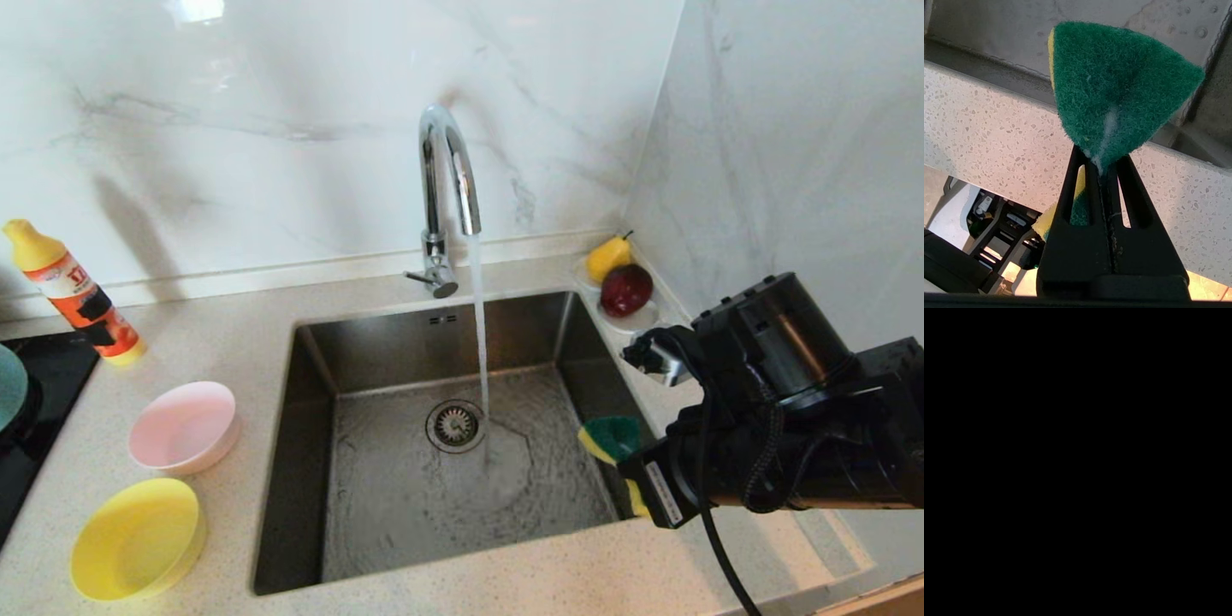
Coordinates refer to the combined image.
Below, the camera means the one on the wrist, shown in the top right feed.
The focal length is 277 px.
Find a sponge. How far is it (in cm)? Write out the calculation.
Location: (1116, 85)
Edges: (1071, 21), (1157, 130)
Span in the image = √((1157 − 1071)² + (130 − 21)²) = 139 px
True span ≈ 4.9 cm
Depth = focal length × true span / span in the image = 277 × 4.9 / 139 = 9.8 cm
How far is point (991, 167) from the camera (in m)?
0.277
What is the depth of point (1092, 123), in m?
0.100
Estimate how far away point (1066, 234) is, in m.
0.078
